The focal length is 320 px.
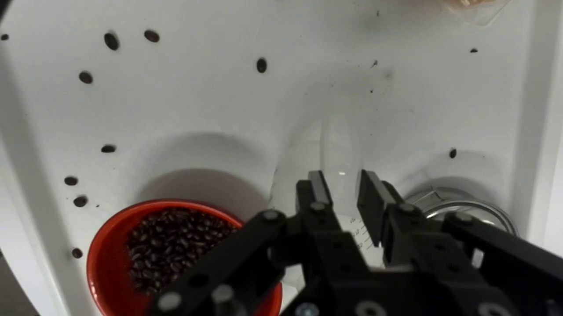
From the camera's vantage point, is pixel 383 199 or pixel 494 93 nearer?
pixel 383 199

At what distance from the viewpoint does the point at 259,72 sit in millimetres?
260

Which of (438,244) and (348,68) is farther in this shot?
(348,68)

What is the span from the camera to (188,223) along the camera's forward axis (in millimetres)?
288

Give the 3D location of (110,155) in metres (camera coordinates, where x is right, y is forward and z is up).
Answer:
(-0.152, 0.288, 0.003)

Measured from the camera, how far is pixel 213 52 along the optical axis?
0.26 meters

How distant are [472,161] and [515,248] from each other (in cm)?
20.0

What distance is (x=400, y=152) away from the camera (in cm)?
27.8

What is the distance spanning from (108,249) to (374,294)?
0.26 m

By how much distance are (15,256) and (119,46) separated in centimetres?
25.6

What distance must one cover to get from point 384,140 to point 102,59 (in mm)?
242

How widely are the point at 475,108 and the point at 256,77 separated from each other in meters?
0.18

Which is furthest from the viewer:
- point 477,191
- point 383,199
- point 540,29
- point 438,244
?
point 477,191

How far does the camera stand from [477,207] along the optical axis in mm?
272

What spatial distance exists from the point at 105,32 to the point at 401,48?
23.3cm

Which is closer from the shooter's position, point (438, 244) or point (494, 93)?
point (438, 244)

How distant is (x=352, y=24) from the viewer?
0.812 ft

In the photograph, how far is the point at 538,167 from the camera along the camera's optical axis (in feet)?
0.93

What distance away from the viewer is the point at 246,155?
28.4 centimetres

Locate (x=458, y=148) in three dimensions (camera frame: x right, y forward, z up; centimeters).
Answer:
(15.3, 27.7, 0.9)

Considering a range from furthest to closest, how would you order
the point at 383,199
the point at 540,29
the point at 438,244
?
the point at 540,29, the point at 383,199, the point at 438,244

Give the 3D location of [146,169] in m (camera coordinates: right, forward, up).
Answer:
(-0.122, 0.292, -0.010)

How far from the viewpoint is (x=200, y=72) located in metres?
0.26
